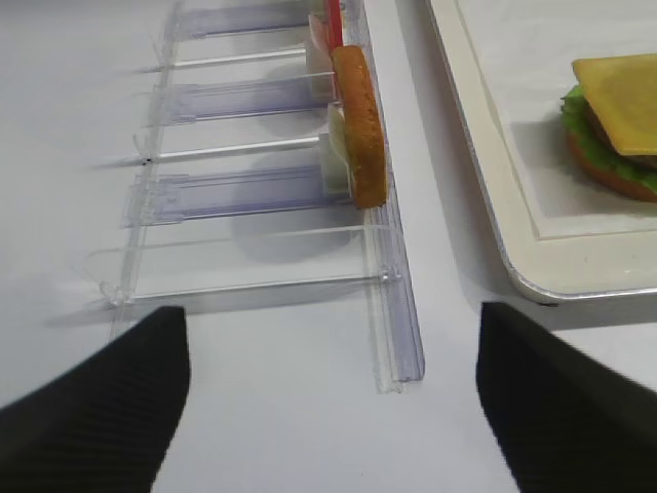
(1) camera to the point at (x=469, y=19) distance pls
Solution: 44.6 cm
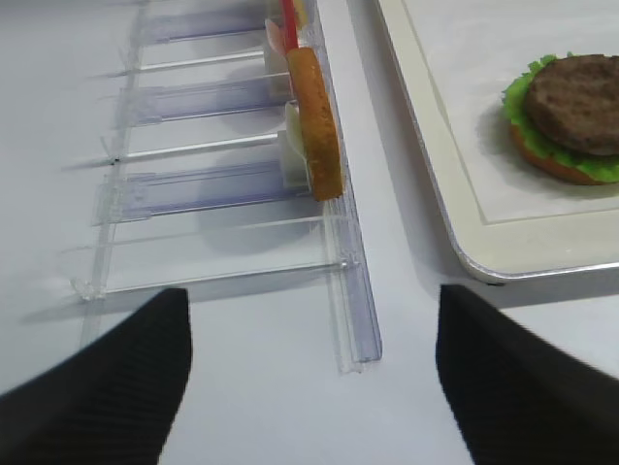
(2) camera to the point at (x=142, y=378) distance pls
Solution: 9.2 cm
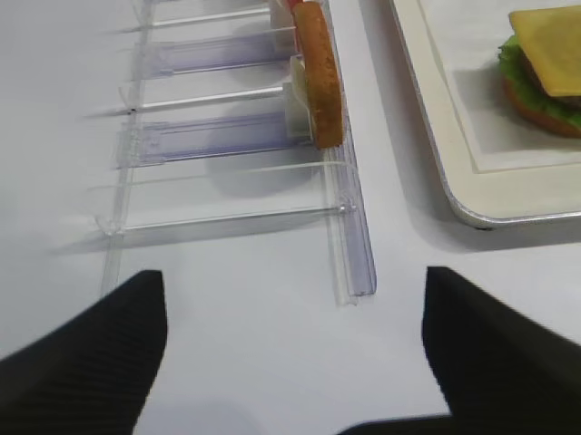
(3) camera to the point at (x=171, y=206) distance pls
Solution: 33.1 cm
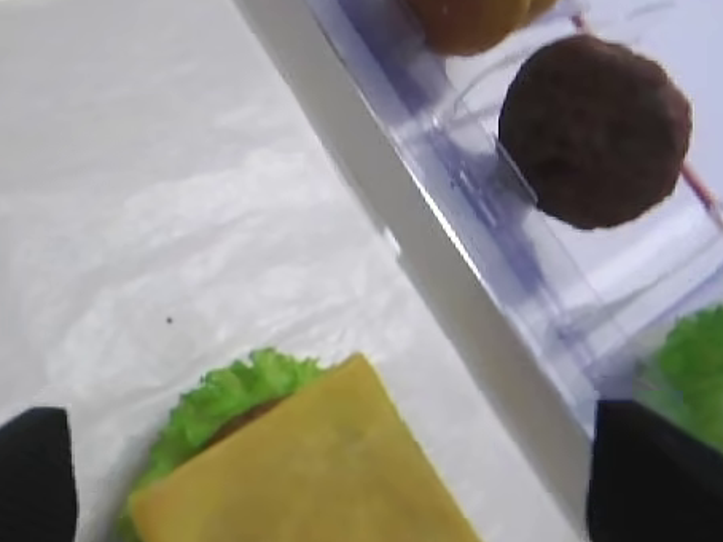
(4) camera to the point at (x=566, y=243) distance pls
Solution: 40.1 cm
